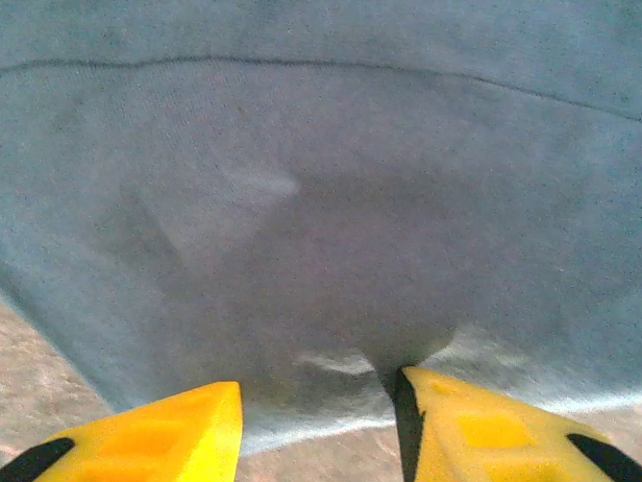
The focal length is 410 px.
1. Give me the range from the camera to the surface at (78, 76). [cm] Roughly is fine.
9 cm.
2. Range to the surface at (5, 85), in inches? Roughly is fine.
3 in.
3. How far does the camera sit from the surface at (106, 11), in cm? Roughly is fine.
8 cm.
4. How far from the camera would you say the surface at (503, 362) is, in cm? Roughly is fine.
10 cm.
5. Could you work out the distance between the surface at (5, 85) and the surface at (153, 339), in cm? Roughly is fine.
7 cm.
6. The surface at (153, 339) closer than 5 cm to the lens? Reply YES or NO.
NO.
